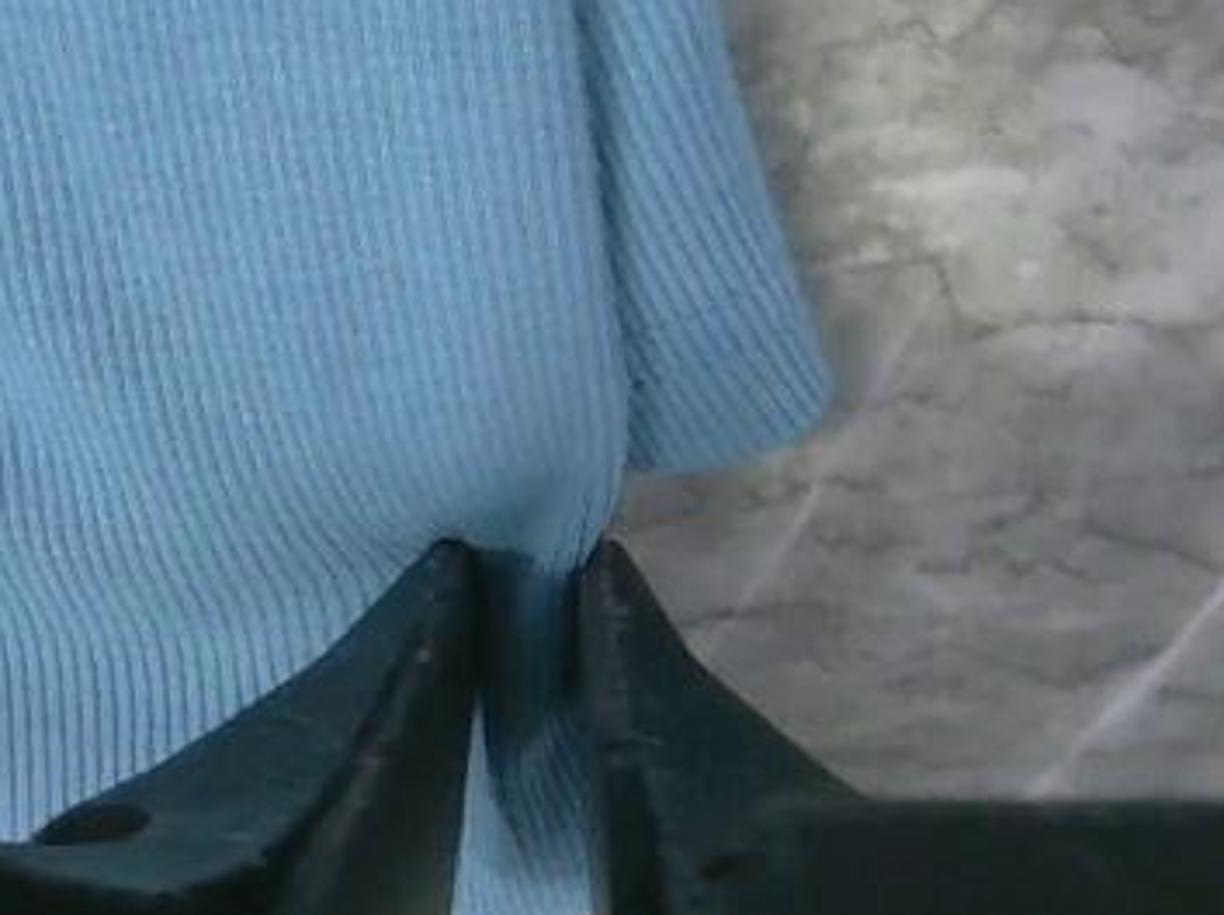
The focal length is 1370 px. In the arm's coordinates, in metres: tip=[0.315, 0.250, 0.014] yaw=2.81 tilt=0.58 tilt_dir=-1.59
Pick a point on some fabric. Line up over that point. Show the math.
Fabric: at (95, 143)
Where the gripper would land: (522, 575)
Gap right in the picture ≈ -0.040 m
Gap up in the picture ≈ 0.046 m
Picture right, in the arm's axes = (cos(yaw), sin(yaw)) = (cos(2.81), sin(2.81)) = (-0.946, 0.326)
Picture up, in the arm's axes = (-sin(yaw), cos(yaw)) = (-0.326, -0.946)
Move = gap right × picture right + gap up × picture up = -0.040 × (-0.946, 0.326) + 0.046 × (-0.326, -0.946) = (0.023, -0.057) m
Target = tip + move = (0.315, 0.250) + (0.023, -0.057) = (0.338, 0.193) m
Length of the move = √(0.023² + (-0.057)²) = 0.061 m
Lined up before the move (within 0.02 m)? 0.061 ≥ 0.02, so no
